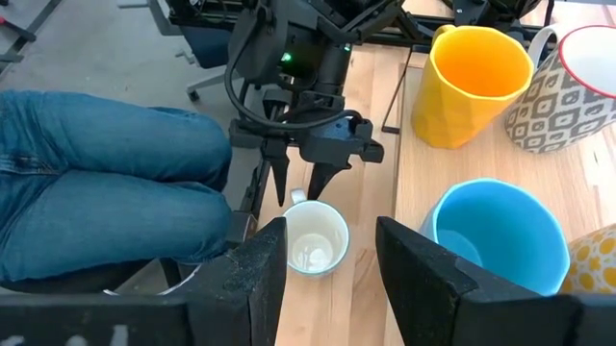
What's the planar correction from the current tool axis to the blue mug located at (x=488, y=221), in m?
right 0.142 m / down 0.070 m

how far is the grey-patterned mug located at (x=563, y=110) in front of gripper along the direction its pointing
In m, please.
about 0.175 m

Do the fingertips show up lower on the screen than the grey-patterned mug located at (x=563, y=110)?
yes

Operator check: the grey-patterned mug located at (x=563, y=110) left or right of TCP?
right

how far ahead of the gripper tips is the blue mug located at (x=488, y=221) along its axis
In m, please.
about 0.132 m

